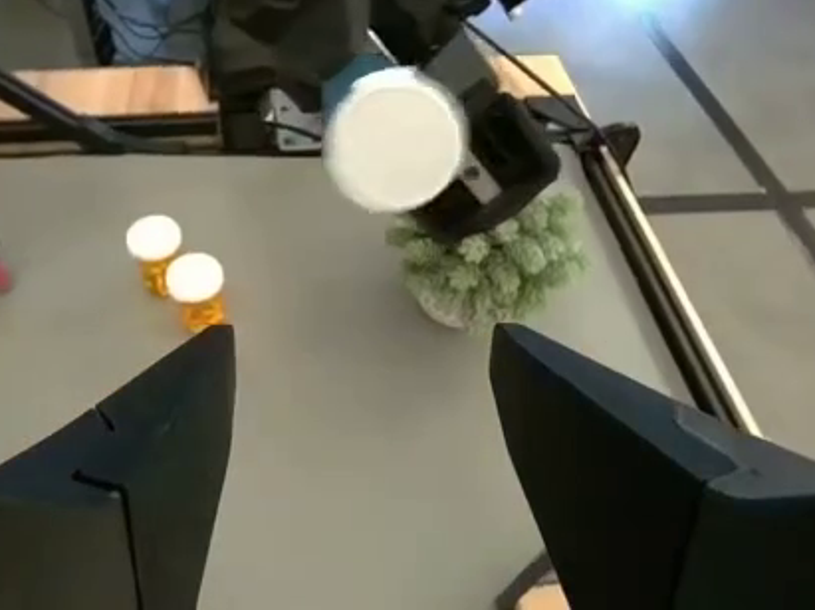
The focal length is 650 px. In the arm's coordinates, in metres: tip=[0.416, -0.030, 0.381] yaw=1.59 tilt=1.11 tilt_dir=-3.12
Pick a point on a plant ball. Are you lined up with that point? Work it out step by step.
Plant ball: at (490, 264)
Where the gripper would land if lowered vertically: below the image
Offset right in the image ≈ 0.119 m
Offset up in the image ≈ 0.257 m
Image right, in the arm's axes = (cos(yaw), sin(yaw)) = (cos(1.59), sin(1.59)) = (-0.019, 1.000)
Image up, in the arm's axes = (-sin(yaw), cos(yaw)) = (-1.000, -0.019)
Move = offset right × image right + offset up × image up = 0.119 × (-0.019, 1.000) + 0.257 × (-1.000, -0.019) = (-0.259, 0.114) m
Target = tip + move = (0.416, -0.030) + (-0.259, 0.114) = (0.157, 0.084) m
Length of the move = √((-0.259)² + 0.114²) = 0.283 m
Lined up (within 0.02 m)? 0.283 ≥ 0.02, so no
